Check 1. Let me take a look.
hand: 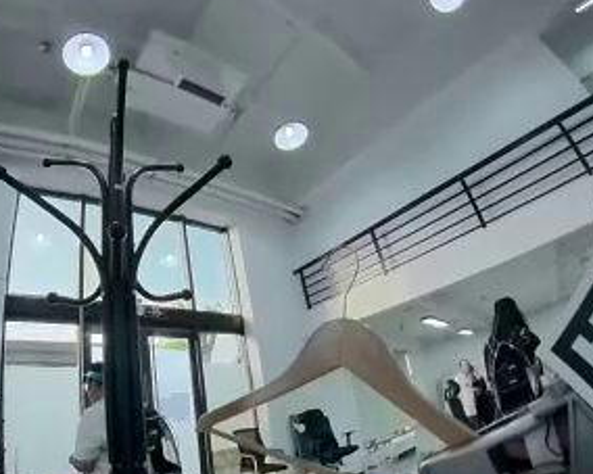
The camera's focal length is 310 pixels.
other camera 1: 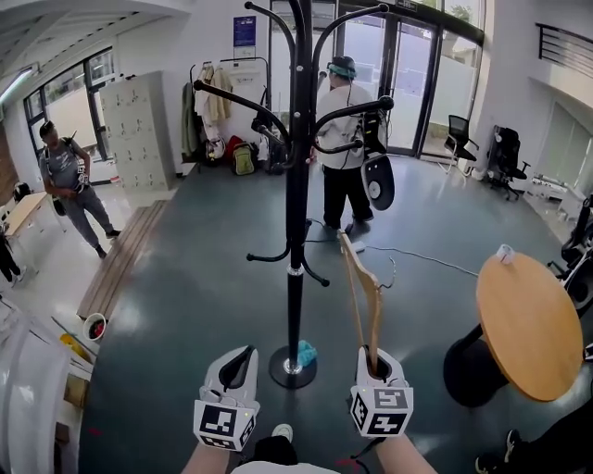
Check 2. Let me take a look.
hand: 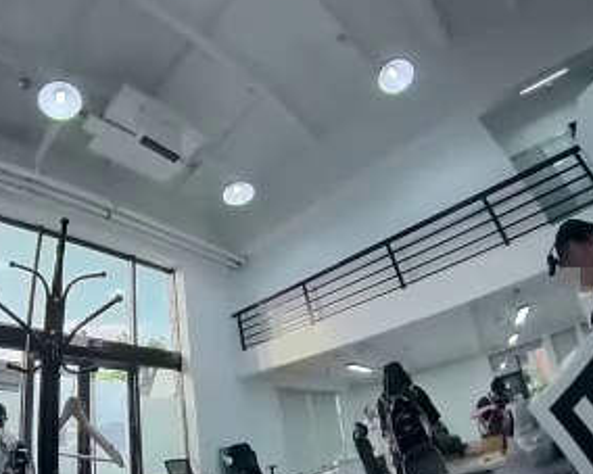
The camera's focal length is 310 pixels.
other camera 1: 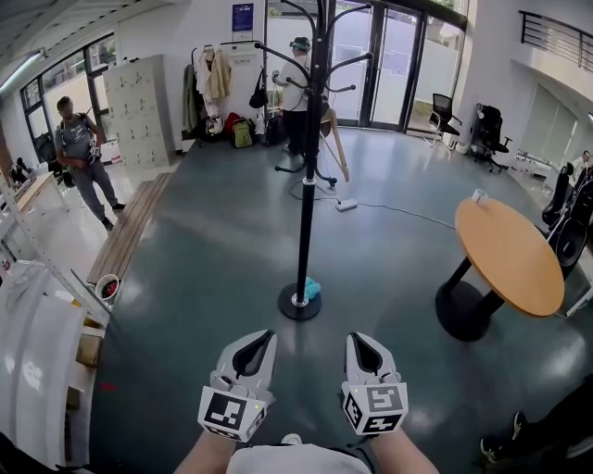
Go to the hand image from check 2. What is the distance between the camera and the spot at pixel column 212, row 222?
approximately 21.0 ft

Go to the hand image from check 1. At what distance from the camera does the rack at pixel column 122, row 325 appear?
approximately 1.2 ft

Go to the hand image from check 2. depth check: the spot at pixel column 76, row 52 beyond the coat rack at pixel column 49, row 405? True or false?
true

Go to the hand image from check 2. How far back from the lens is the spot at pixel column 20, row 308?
approximately 9.4 ft

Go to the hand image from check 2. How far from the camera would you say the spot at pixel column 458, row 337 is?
approximately 16.7 ft

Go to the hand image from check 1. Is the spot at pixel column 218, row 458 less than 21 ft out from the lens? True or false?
true

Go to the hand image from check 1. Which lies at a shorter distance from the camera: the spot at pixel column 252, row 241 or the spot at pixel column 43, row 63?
the spot at pixel column 43, row 63

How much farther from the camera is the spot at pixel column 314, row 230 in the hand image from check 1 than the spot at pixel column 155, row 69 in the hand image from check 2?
5.8 ft

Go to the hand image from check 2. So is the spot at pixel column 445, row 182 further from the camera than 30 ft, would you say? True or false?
false

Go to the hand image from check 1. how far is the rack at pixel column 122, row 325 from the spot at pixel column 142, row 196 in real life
approximately 15.4 ft

